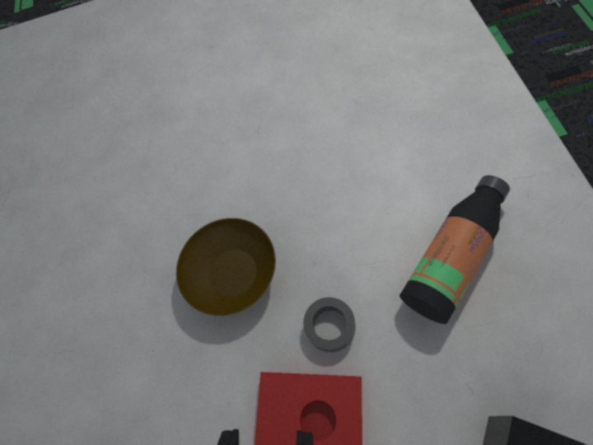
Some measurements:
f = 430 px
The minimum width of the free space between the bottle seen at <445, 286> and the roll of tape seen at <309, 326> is 4.7 cm.
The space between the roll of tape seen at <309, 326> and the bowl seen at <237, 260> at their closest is 4.3 cm.
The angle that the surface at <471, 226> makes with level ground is 2 deg.
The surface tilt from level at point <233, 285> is 0 deg.
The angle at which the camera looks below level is 64 deg.
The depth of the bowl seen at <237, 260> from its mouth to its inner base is 2.7 cm.
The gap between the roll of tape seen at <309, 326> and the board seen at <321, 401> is 2.2 cm.
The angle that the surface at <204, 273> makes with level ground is 37 deg.
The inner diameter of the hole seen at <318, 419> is 3.2 cm.
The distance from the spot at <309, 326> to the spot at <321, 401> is 6.8 cm.
